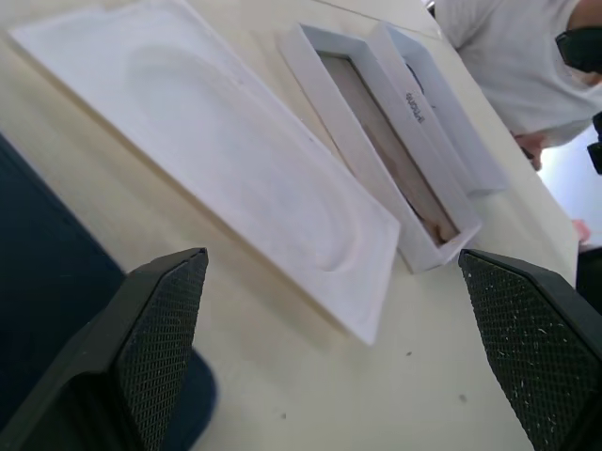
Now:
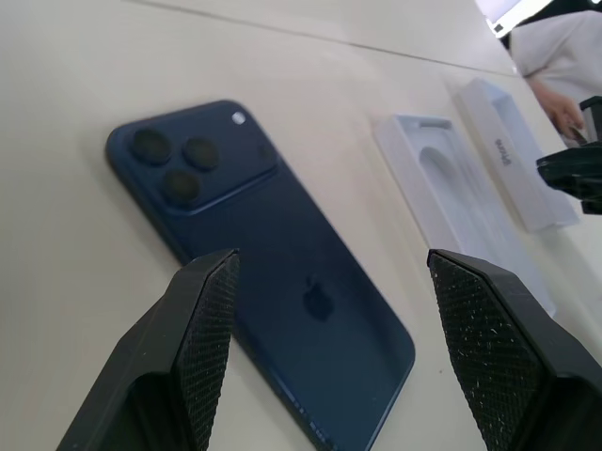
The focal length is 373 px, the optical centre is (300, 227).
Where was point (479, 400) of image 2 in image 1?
on the gripper
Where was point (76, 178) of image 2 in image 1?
out of view
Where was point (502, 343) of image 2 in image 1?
on the gripper
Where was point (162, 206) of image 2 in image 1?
out of view
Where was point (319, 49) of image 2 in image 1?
out of view
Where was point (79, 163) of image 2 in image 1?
out of view
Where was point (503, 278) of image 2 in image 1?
on the gripper
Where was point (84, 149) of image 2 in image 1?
out of view
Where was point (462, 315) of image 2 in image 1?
on the gripper
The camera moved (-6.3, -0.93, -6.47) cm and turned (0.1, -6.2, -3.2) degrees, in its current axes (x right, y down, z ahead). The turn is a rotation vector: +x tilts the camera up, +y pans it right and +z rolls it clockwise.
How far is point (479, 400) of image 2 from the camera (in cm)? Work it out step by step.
In image 1: it moves with the camera, so can't triangulate
Depth ≈ 7.7 cm
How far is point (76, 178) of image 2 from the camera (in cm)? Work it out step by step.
In image 1: out of view, so can't triangulate
Depth ≈ 13.7 cm
